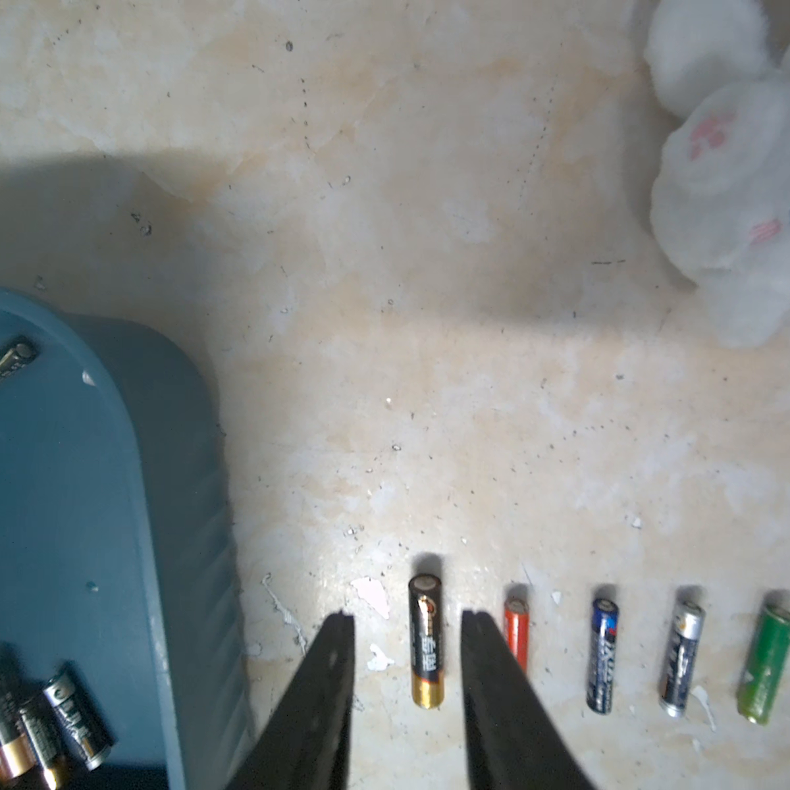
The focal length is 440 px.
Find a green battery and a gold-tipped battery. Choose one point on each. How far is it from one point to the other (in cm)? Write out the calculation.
Green battery: at (776, 629), depth ~ 16.9 cm
Gold-tipped battery: at (424, 585), depth ~ 18.1 cm
Gap in the image plane ~ 13.4 cm
Depth gap = 18.1 - 16.9 = 1.2 cm
Total distance = sqrt(gap in the image plane**2 + depth gap**2) = sqrt(13.4**2 + 1.2**2) = 13.5 cm
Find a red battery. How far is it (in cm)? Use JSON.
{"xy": [517, 610], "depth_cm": 17.9}
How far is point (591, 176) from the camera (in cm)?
16.4
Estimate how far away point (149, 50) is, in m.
0.175
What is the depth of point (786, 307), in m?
0.138
